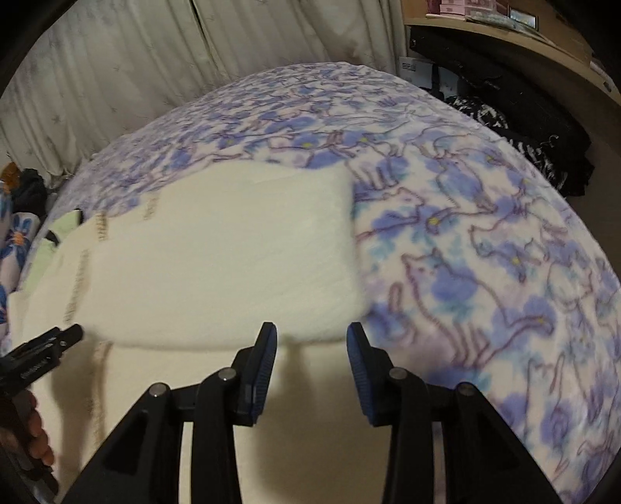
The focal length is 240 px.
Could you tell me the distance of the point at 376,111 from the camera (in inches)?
14.13

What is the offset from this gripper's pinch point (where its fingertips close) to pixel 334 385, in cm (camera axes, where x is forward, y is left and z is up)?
(0.7, -1.4, -3.8)

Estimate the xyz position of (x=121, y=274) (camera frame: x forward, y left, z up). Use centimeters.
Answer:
(22.3, 23.2, -0.9)

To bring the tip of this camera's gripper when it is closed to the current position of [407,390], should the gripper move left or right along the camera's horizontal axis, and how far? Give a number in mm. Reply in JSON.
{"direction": "right", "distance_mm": 31}

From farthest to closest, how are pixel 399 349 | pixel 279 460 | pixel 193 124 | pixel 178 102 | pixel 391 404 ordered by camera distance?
pixel 178 102, pixel 193 124, pixel 399 349, pixel 279 460, pixel 391 404

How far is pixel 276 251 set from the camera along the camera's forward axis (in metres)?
0.197

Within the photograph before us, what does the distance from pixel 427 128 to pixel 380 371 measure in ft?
1.221

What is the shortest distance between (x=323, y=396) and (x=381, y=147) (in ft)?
0.998

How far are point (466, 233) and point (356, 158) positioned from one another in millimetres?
166

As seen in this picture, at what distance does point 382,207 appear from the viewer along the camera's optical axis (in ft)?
0.743

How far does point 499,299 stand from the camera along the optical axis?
5.82 inches

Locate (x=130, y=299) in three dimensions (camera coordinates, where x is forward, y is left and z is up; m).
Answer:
(0.199, 0.192, -0.034)

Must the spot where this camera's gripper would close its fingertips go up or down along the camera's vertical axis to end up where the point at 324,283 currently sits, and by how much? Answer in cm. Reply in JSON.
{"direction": "up", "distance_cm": 2.5}

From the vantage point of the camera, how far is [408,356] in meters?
0.143

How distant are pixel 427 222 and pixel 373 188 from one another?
73mm

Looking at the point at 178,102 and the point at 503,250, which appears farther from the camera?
the point at 178,102

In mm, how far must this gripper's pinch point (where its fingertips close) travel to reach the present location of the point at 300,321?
29

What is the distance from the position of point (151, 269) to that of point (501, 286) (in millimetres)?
339

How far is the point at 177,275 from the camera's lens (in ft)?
0.668

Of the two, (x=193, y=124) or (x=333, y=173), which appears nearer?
(x=333, y=173)

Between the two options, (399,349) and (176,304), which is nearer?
(399,349)

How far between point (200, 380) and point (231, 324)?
0.051 m

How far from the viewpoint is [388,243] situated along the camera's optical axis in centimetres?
20.0

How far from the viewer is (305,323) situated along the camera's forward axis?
15.6 cm

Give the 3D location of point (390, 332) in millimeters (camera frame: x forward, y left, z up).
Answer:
(158, -56, -47)

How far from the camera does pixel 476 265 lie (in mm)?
170

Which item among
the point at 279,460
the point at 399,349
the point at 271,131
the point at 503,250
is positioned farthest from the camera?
the point at 271,131
